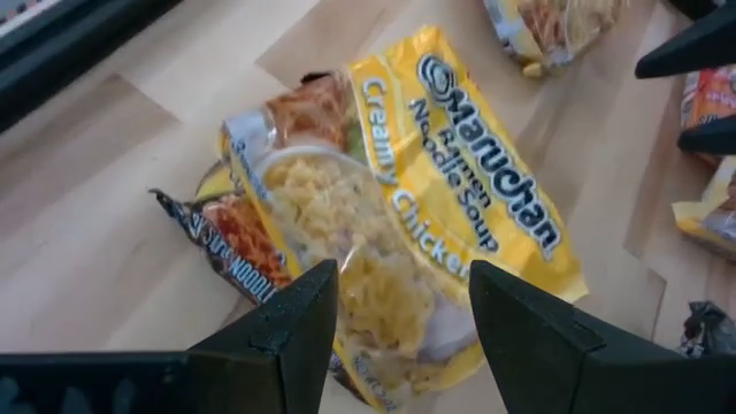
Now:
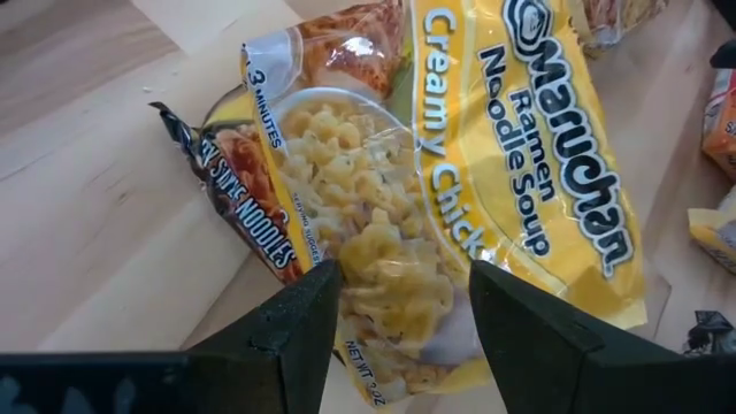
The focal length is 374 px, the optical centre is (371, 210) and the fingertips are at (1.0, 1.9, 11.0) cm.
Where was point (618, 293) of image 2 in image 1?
[559, 271]
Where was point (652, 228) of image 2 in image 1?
[638, 226]
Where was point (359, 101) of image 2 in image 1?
[324, 153]
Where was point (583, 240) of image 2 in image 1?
[522, 233]
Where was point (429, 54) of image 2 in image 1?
[370, 111]
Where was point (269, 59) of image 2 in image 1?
[247, 129]
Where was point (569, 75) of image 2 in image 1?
[478, 111]
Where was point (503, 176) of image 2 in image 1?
[448, 193]
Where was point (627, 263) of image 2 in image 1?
[559, 246]
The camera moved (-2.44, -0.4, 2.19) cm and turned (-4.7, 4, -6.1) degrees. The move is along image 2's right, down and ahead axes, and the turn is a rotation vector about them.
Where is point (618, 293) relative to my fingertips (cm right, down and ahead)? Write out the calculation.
Match in image 1: (559, 271)
Lens distortion: small
Without the rotation = (559, 271) rotated by (4.7, -4, 6.1) degrees = (520, 256)
Shift in x = 520 - 618 = -98 px
Pixels from centre = 520 - 371 = 149 px
Depth = (focal length × move right - pixels from centre × move ahead) / shift = (374 × (-2.44) - 149 × 2.19) / (-98) = (-912.56 - 326.31) / (-98) = -1238.87 / (-98) = 12.6 cm
Right of the camera = (x - centre x) × depth / focal length = (618 - 371) × 12.6 / 374 = 8.3 cm
Down from the camera = (y - centre y) × depth / focal length = (293 - 210) × 12.6 / 374 = 2.8 cm
From the fingertips = (right, down, depth) - fingertips = (8.3, 2.8, 12.6) - (1.0, 1.9, 11.0) = (7.3, 0.9, 1.6) cm
Would closing now pinch that exact spot? no
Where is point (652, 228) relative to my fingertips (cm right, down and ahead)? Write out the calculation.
Match in image 1: (638, 226)
Lens distortion: small
Without the rotation = (638, 226) rotated by (4.7, -4, 6.1) degrees = (598, 221)
Shift in x = 598 - 652 = -54 px
Pixels from centre = 598 - 371 = 227 px
Depth = (focal length × move right - pixels from centre × move ahead) / shift = (374 × (-2.44) - 227 × 2.19) / (-54) = (-912.56 - 497.13) / (-54) = -1409.69 / (-54) = 26.1 cm
Right of the camera ≈ 19.9 cm
Down from the camera ≈ 1.2 cm
From the fingertips = (right, down, depth) - fingertips = (19.9, 1.2, 26.1) - (1.0, 1.9, 11.0) = (18.9, -0.7, 15.1) cm
Would closing now pinch that exact spot? no
